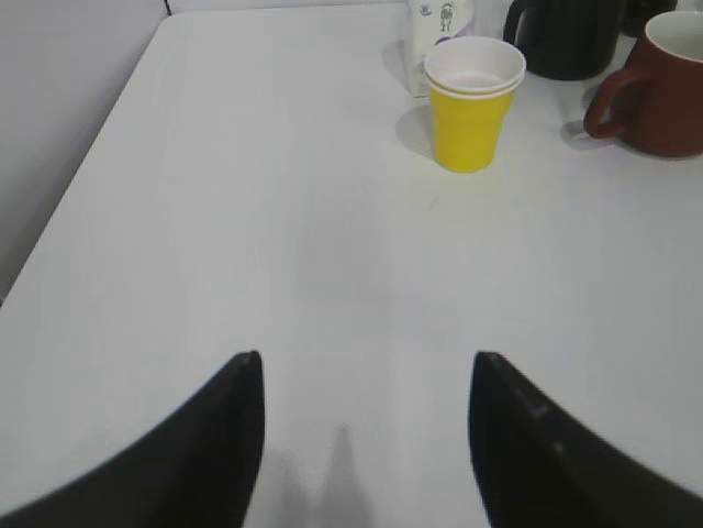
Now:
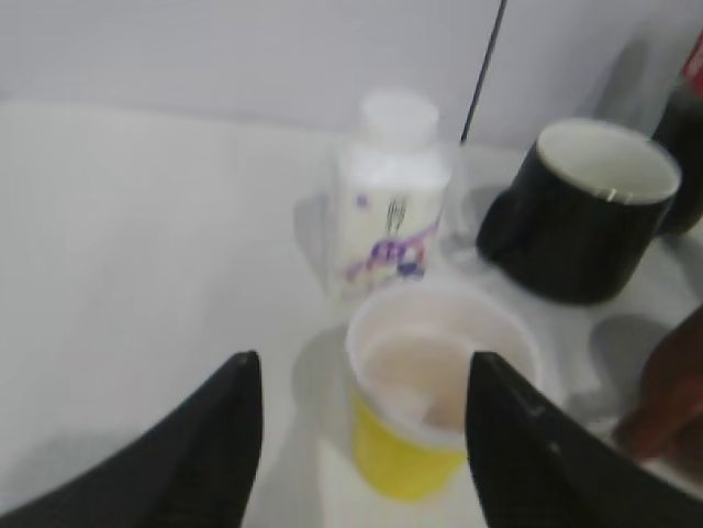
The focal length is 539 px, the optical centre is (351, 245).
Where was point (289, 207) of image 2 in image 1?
[377, 51]
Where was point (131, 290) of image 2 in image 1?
[292, 98]
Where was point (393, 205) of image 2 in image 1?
[444, 7]
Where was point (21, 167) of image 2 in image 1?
[207, 48]
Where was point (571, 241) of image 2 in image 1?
[563, 29]
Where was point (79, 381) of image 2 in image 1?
[278, 135]
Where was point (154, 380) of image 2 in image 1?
[317, 132]
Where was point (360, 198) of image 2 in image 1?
[424, 7]
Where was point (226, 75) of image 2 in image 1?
out of view
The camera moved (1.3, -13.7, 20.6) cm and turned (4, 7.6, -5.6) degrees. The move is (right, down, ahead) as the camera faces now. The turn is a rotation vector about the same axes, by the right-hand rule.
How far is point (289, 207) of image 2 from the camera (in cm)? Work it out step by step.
Match in image 1: (377, 51)
Lens distortion: small
With the camera's turn undone = (377, 51) rotated by (-4, -7.6, 5.6) degrees = (322, 92)
Parallax in y = 92 - 207 = -115 px
Pixels from centre = 92 - 245 = -153 px
Depth = (focal length × move down - pixels from centre × move ahead) / parallax = (539 × (-13.7) - (-153) × 20.6) / (-115) = (-7384.3 - (-3151.8)) / (-115) = -4232.5 / (-115) = 36.8 cm
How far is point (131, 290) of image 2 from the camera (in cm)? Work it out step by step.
Match in image 1: (292, 98)
Lens distortion: small
With the camera's turn undone = (292, 98) rotated by (-4, -7.6, 5.6) degrees = (233, 126)
Parallax in y = 126 - 290 = -164 px
Pixels from centre = 126 - 245 = -119 px
Depth = (focal length × move down - pixels from centre × move ahead) / parallax = (539 × (-13.7) - (-119) × 20.6) / (-164) = (-7384.3 - (-2451.4)) / (-164) = -4932.9 / (-164) = 30.1 cm
